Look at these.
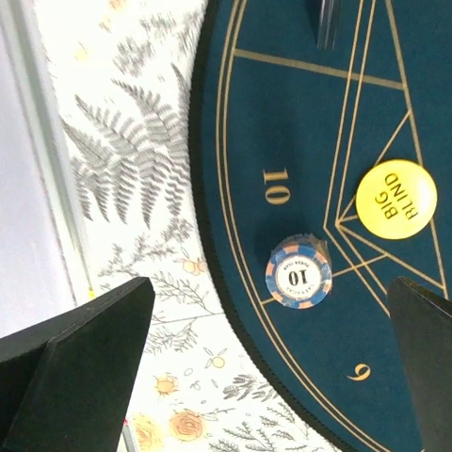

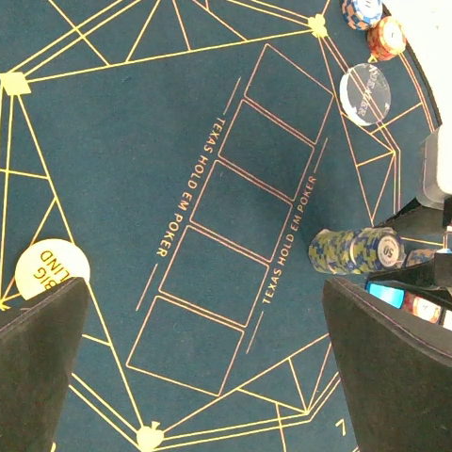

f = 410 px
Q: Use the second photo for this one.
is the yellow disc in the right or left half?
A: Left.
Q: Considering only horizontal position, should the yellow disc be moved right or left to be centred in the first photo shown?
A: Left.
